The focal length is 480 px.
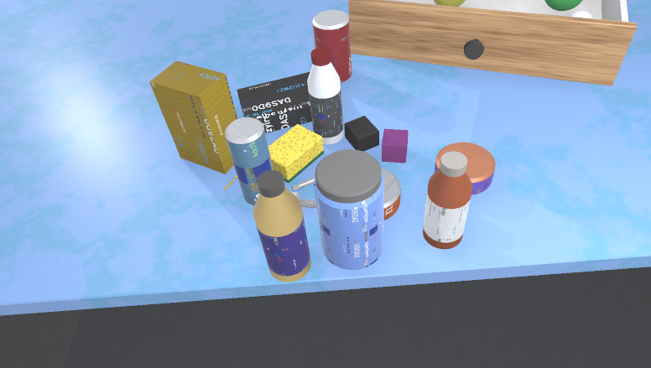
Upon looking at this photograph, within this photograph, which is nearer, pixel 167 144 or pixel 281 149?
pixel 281 149

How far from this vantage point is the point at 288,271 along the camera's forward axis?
2.009 ft

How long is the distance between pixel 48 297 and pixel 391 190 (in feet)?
1.595

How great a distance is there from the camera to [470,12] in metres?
0.666

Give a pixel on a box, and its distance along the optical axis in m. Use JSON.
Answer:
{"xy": [278, 102], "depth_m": 0.836}

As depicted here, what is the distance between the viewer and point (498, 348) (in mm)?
1446

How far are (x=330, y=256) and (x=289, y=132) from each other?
0.244 metres

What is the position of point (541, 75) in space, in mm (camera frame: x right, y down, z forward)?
(310, -157, 695)

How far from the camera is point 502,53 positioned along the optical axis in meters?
0.692

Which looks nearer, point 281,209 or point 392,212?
point 281,209

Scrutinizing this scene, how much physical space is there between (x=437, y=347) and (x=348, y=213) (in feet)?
3.518

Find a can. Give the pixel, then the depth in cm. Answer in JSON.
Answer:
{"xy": [335, 39], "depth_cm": 84.8}

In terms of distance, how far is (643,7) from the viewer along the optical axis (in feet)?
3.356

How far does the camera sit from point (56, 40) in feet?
3.705

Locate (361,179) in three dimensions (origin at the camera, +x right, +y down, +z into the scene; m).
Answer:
(0.041, -0.005, 0.543)

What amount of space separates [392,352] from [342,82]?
0.904 meters

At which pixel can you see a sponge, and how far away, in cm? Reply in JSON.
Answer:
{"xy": [295, 152], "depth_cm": 74.7}

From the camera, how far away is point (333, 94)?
738mm

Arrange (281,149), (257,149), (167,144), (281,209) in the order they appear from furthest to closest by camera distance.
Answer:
1. (167,144)
2. (281,149)
3. (257,149)
4. (281,209)

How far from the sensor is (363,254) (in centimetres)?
60.8

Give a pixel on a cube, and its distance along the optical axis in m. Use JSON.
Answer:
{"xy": [394, 146], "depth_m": 0.740}
